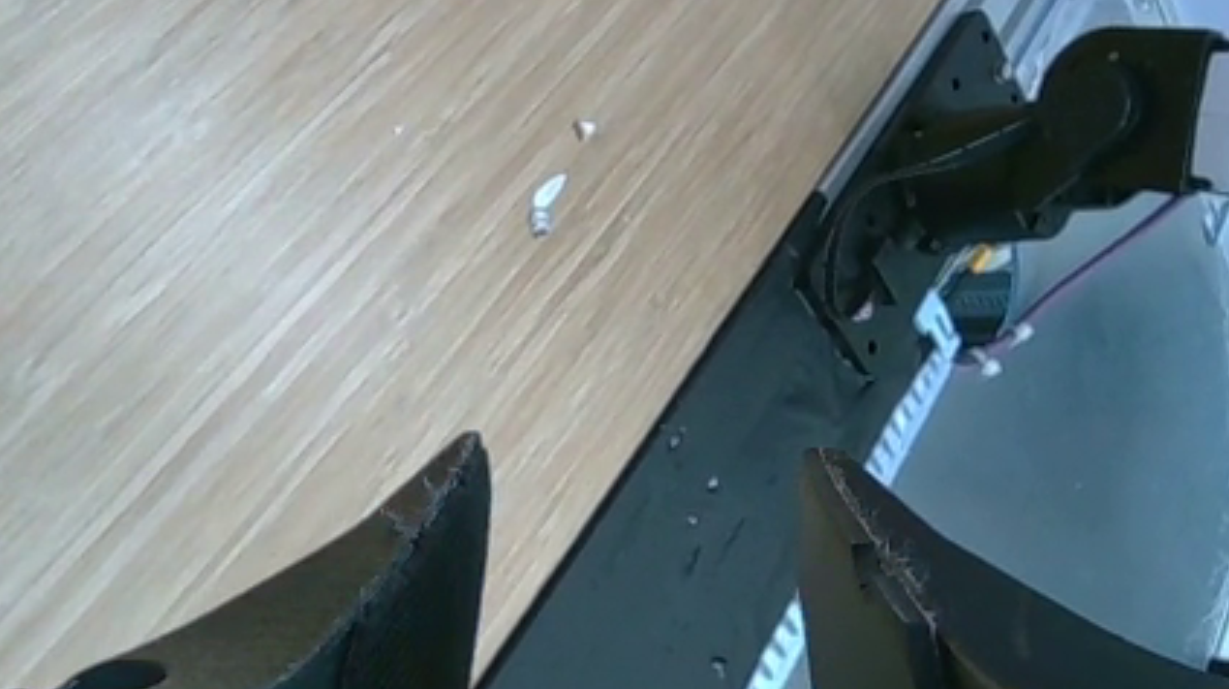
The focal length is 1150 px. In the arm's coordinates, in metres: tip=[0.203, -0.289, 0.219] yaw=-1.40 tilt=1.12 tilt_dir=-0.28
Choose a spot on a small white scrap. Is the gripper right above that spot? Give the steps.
Small white scrap: pixel (550, 190)
Where the gripper would land: (122, 421)
Gap right in the picture ≈ 0.140 m
Gap up in the picture ≈ 0.078 m
Picture right, in the arm's axes = (cos(yaw), sin(yaw)) = (cos(-1.40), sin(-1.40)) = (0.170, -0.985)
Picture up, in the arm's axes = (-sin(yaw), cos(yaw)) = (0.985, 0.170)
Move = gap right × picture right + gap up × picture up = 0.140 × (0.170, -0.985) + 0.078 × (0.985, 0.170) = (0.101, -0.125) m
Goal = tip + move = (0.203, -0.289) + (0.101, -0.125) = (0.304, -0.414) m
Distance to move = √(0.101² + (-0.125)²) = 0.161 m
Lined up (within 0.02 m)? 0.161 ≥ 0.02, so no
